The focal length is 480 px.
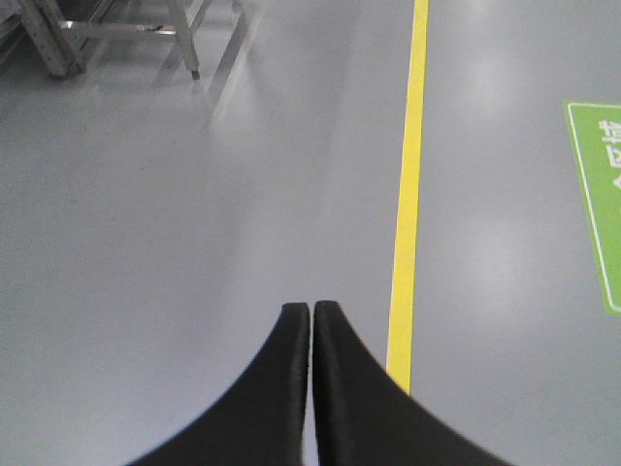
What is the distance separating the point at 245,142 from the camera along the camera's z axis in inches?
63.57

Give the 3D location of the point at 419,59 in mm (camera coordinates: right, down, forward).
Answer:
(424, -595, 1838)

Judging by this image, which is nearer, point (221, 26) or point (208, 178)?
point (208, 178)

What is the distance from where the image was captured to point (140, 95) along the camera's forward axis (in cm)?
179.8

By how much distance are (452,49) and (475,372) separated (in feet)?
4.155

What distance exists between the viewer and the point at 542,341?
1150 mm

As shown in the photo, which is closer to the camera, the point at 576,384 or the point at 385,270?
the point at 576,384

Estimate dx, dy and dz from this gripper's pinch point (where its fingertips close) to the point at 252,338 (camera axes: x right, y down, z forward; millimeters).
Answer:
(-137, 273, 1070)

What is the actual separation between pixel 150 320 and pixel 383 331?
0.591 meters

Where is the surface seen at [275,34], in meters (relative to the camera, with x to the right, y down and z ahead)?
(-0.136, -0.749, 1.993)

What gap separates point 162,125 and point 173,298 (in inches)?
27.34

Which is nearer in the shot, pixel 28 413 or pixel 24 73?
pixel 28 413

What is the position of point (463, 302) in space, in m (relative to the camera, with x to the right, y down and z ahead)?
(0.393, 0.219, 1.221)

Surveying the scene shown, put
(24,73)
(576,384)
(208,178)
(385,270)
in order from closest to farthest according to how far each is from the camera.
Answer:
(576,384), (385,270), (208,178), (24,73)

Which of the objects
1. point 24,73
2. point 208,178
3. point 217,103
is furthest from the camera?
point 24,73

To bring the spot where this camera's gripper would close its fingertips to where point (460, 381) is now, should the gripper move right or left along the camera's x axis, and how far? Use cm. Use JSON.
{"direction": "right", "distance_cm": 34.7}

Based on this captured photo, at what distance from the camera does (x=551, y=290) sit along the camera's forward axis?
122.9 centimetres

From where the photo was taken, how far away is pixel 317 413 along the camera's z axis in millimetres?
105

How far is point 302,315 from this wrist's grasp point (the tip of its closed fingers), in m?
0.016

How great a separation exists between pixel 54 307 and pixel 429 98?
1.342 meters

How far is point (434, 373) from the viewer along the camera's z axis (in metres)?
1.117

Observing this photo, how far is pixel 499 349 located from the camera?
1.144m

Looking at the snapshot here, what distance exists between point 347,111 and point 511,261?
2.455 feet

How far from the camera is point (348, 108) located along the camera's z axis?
169.0cm

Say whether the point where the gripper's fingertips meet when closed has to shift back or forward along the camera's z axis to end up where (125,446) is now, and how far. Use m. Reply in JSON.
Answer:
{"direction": "forward", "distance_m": 0.936}

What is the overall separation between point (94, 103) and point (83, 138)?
186 mm

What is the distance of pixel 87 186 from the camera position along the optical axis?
153.4 centimetres
